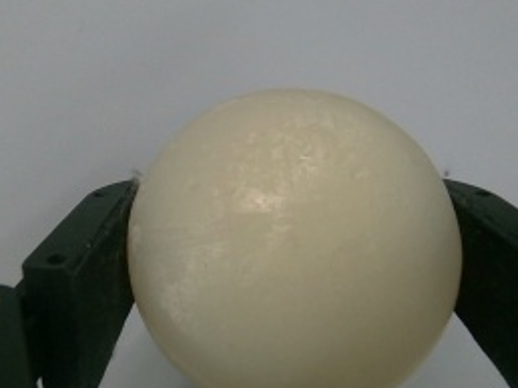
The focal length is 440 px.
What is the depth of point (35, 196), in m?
0.166
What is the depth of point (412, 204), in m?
0.077
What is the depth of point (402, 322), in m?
0.073
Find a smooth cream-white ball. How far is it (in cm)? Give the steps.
Position in the image: (296, 234)
Edges: (171, 143), (417, 362)
Size in pixels = √((417 − 171)² + (362 − 143)²) = 329 px
Real size ≈ 6.0 cm
Distance from the camera = focal length × real size / size in pixels = 440 × 6.0 / 329 = 8.0 cm
